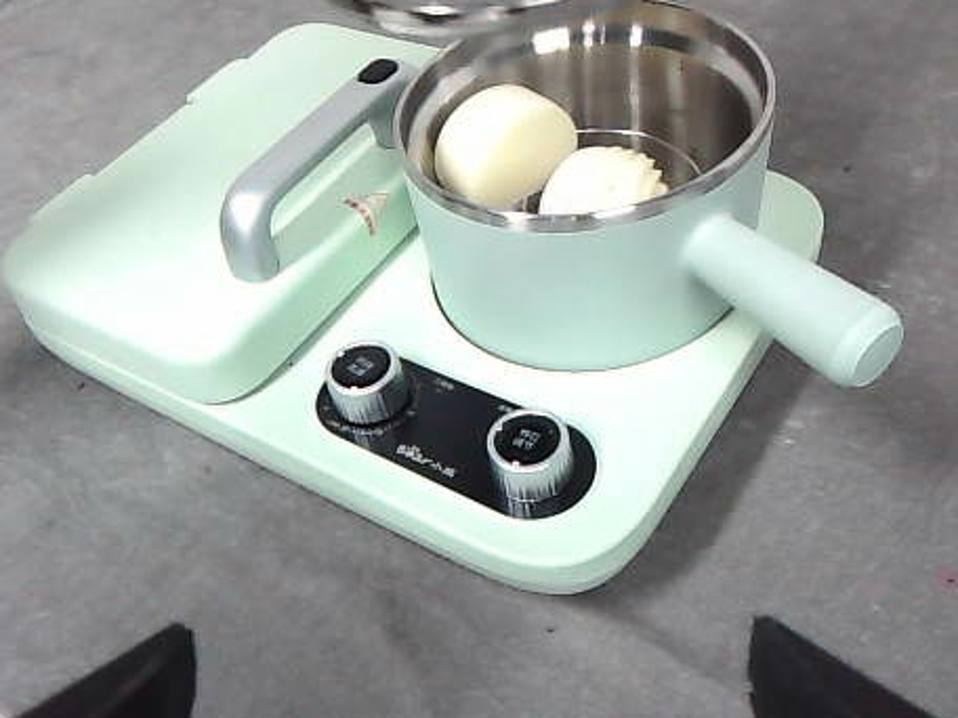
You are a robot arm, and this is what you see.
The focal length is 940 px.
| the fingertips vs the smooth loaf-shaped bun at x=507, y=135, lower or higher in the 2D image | Lower |
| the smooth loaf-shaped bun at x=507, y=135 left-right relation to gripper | Right |
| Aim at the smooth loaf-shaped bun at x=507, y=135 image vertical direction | Up |
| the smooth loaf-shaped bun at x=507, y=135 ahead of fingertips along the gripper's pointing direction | 0.333 meters |
